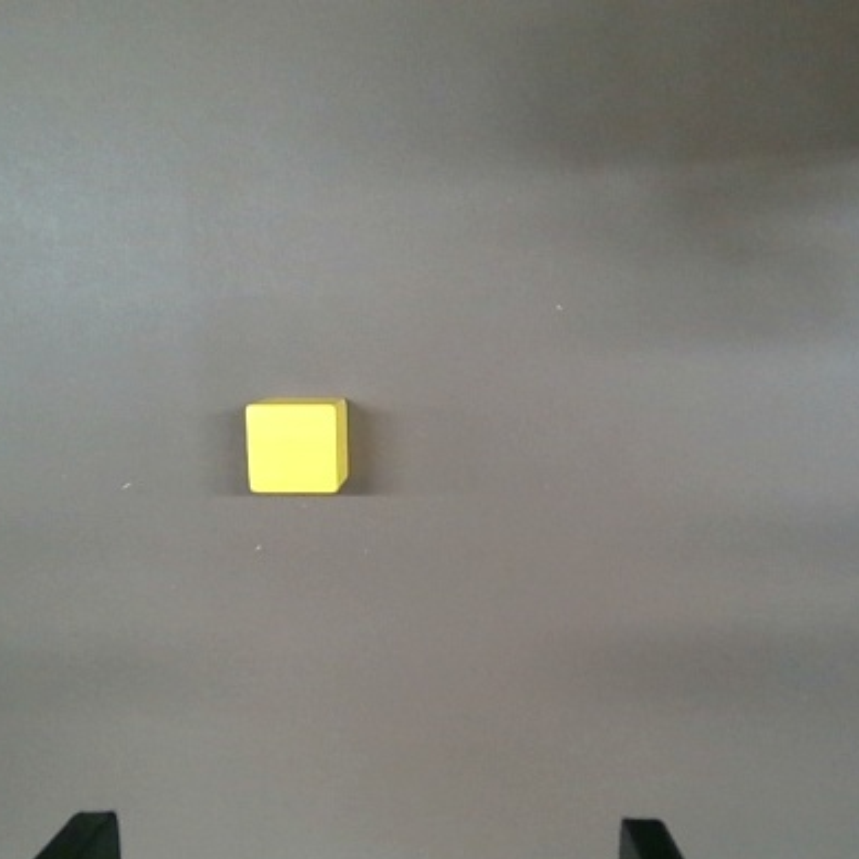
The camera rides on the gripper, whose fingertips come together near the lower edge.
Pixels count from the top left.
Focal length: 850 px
> The block at pixel <299, 447>: nearer than 0.7 metres to the end effector's fingertips?
Yes
